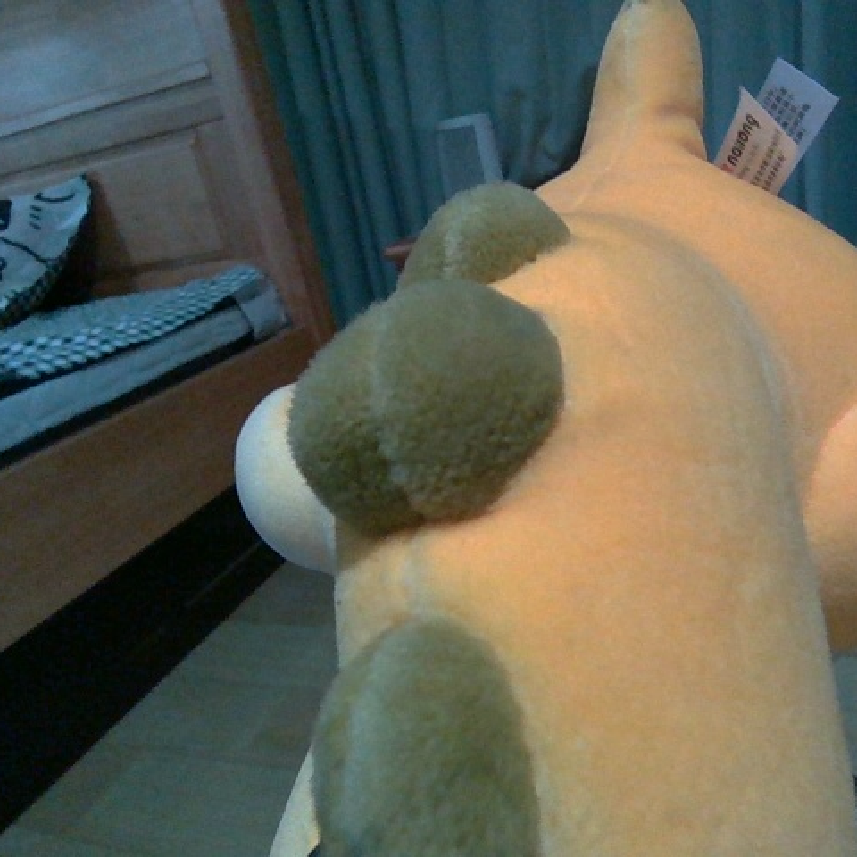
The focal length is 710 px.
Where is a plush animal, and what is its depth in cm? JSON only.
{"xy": [636, 427], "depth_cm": 7.2}
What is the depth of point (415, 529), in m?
0.07
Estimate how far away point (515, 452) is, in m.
0.07
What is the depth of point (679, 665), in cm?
6.3
